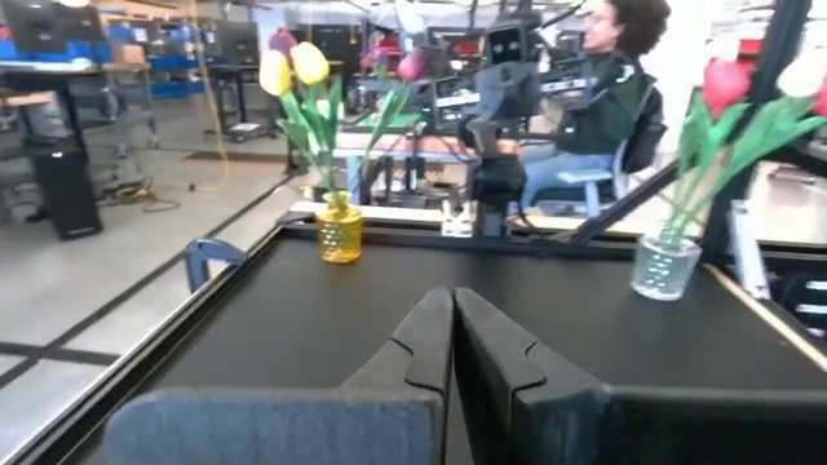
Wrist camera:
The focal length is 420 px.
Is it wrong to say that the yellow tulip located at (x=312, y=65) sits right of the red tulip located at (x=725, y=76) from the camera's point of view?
yes

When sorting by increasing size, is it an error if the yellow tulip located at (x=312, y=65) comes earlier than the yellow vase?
no

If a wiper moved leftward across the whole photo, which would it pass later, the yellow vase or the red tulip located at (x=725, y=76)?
the yellow vase

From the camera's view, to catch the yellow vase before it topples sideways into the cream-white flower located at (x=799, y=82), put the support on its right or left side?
right

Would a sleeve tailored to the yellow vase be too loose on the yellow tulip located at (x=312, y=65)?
yes

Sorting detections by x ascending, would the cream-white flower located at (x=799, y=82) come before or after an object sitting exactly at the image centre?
after

